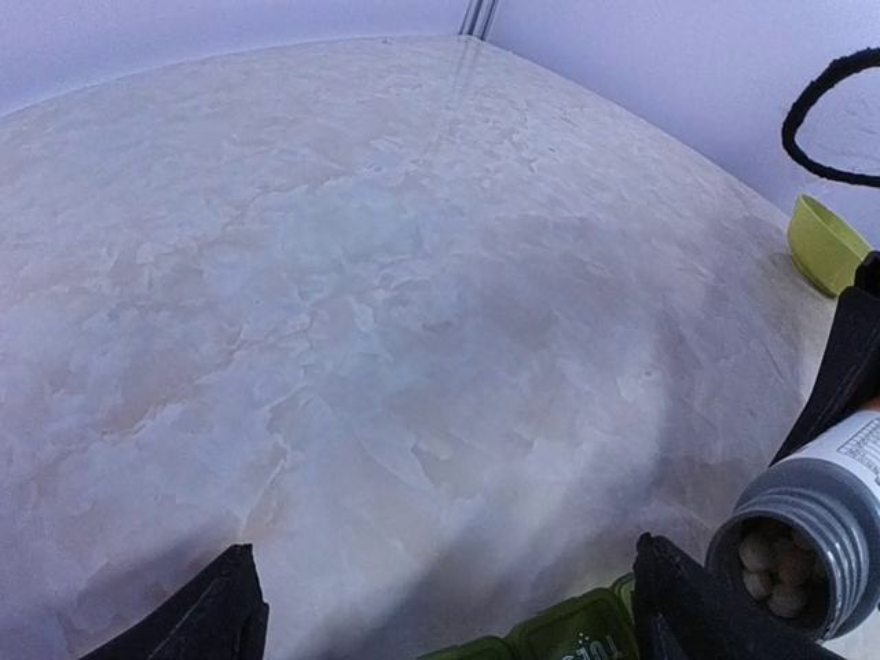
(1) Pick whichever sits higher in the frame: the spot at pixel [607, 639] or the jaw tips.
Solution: The jaw tips.
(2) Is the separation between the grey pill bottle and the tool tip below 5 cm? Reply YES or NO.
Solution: NO.
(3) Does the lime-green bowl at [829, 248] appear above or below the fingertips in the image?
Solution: Above.
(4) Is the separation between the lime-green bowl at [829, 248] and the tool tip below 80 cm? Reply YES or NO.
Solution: YES.
